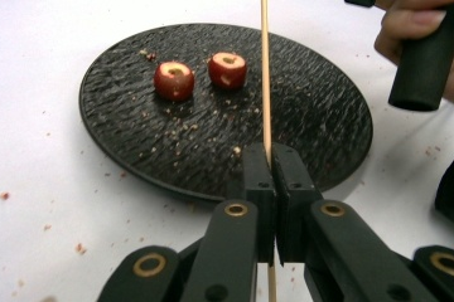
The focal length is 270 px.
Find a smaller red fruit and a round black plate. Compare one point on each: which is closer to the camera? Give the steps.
Smaller red fruit: at (174, 74), depth ≈ 19.4 cm
Round black plate: at (172, 141), depth ≈ 17.0 cm
Depths: 17.0 < 19.4
Closer: round black plate
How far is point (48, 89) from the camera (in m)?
0.206
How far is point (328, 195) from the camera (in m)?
0.173
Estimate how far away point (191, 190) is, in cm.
13.6
